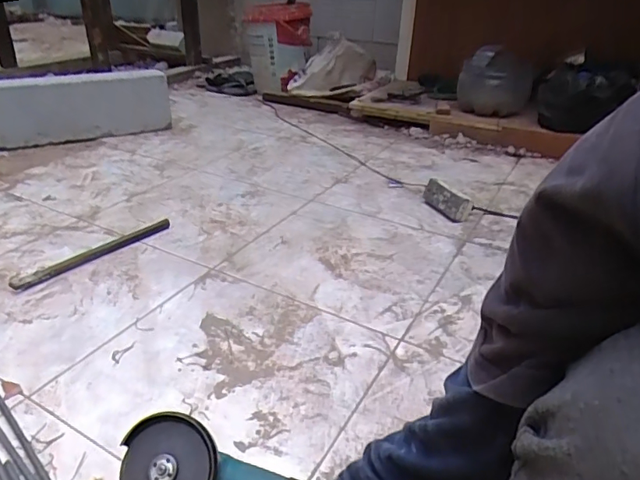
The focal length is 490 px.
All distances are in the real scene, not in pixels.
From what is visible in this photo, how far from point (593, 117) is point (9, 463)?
163.2cm

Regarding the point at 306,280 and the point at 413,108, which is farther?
the point at 413,108

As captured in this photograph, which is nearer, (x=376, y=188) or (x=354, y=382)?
(x=354, y=382)

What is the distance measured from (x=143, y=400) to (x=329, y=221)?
0.625 metres

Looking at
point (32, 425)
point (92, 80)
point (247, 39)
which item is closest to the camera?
point (32, 425)

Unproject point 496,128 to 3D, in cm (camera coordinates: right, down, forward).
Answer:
(58.4, -36.9, 167.0)

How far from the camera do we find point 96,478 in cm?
57.8

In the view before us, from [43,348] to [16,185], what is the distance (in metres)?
0.773

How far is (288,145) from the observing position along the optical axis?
1.677m

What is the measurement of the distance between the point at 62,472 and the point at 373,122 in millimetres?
1531

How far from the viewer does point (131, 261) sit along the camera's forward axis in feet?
3.336

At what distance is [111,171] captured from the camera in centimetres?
144.0

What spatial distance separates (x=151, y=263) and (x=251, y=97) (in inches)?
58.74

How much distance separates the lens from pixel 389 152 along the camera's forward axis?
1617 mm

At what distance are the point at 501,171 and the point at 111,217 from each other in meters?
1.110

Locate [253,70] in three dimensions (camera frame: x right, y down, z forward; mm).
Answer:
(-340, -867, 2519)

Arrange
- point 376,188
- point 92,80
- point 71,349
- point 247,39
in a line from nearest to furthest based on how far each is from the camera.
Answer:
point 71,349 < point 376,188 < point 92,80 < point 247,39

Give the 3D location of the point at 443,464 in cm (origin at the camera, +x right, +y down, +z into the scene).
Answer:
(7.4, 13.5, 30.1)

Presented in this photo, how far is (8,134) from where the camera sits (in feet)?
5.206

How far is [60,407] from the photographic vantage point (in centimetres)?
67.1

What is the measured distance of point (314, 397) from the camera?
70.9 cm

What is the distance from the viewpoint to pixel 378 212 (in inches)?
49.31

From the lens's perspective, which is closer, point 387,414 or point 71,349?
point 387,414
